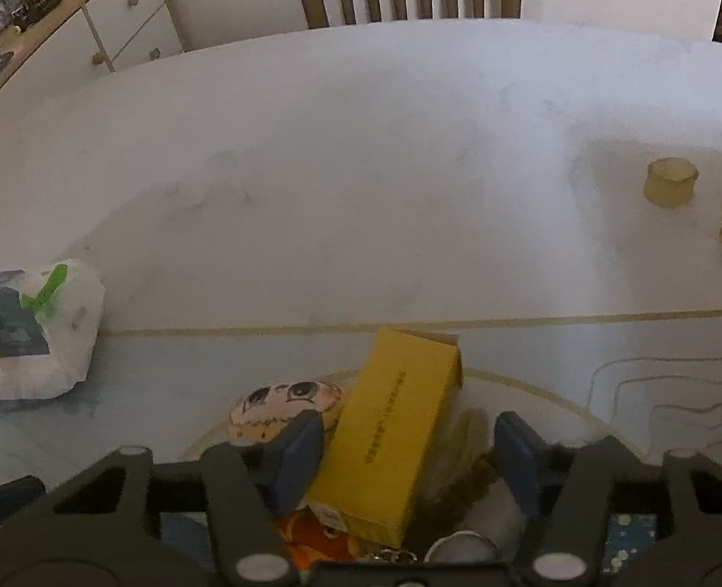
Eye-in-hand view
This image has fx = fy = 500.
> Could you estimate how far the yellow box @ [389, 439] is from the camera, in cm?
15.6 cm
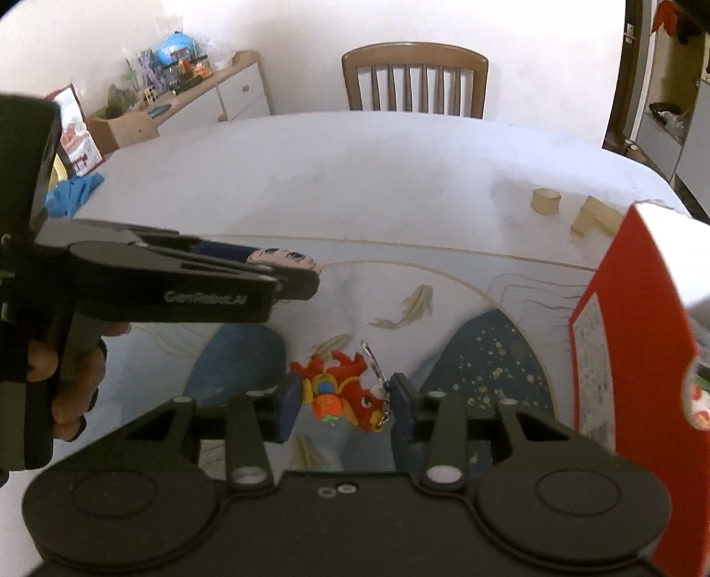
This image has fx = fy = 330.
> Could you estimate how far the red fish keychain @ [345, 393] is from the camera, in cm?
14.7 cm
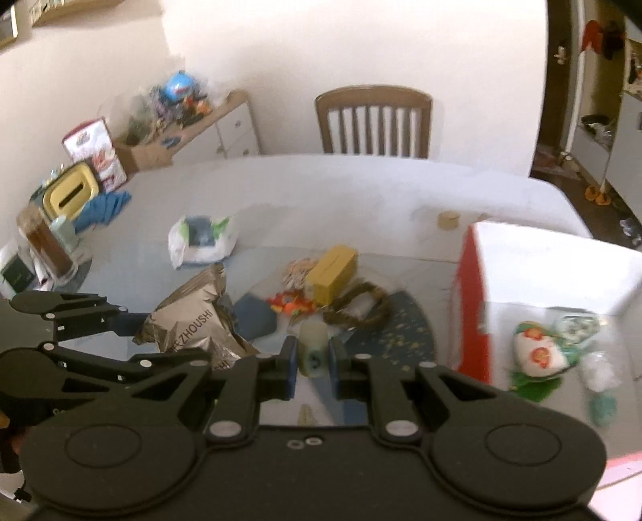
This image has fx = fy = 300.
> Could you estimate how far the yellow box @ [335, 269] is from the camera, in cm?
33.2 cm
